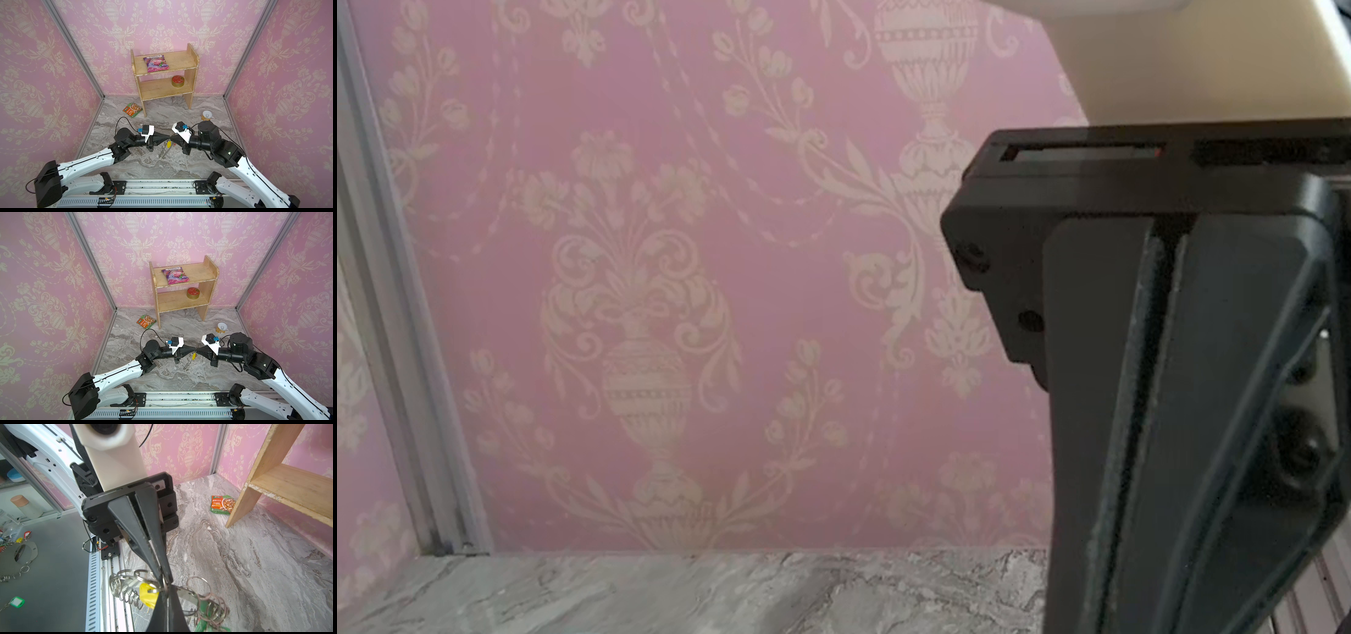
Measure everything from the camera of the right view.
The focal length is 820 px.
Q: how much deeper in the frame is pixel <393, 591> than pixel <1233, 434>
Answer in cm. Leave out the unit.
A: 70.0
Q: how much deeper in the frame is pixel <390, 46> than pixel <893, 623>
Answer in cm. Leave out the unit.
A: 13.3
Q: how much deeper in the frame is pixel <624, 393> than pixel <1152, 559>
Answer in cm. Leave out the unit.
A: 71.2
